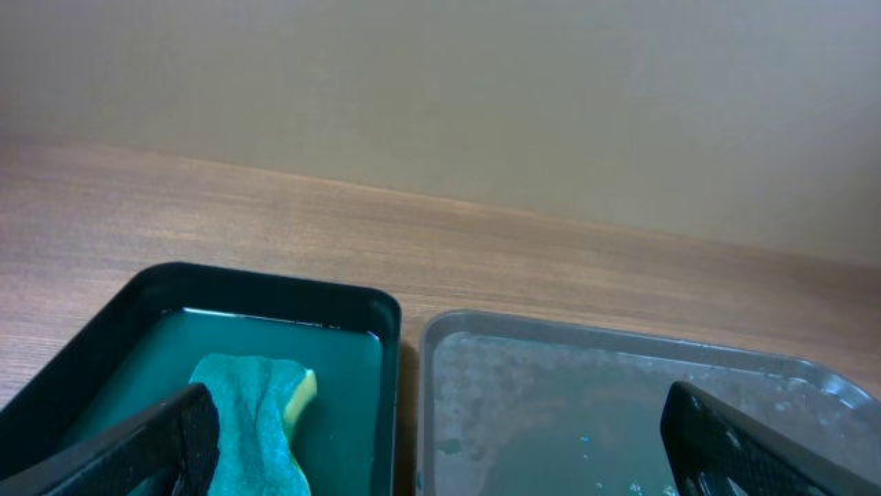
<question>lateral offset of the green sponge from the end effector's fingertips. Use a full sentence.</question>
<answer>With respect to the gripper tips, the lateral displacement of the green sponge is 0.104 m left.</answer>
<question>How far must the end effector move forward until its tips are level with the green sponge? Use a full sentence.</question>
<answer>The fingertips would draw even with the green sponge after a forward move of 0.125 m.</answer>
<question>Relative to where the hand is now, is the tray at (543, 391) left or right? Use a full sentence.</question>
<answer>Relative to my fingers, the tray at (543, 391) is on my right.</answer>
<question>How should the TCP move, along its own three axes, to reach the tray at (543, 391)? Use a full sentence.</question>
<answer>It's 0.079 m right, 0.183 m down and 0.196 m forward in the gripper's frame.</answer>
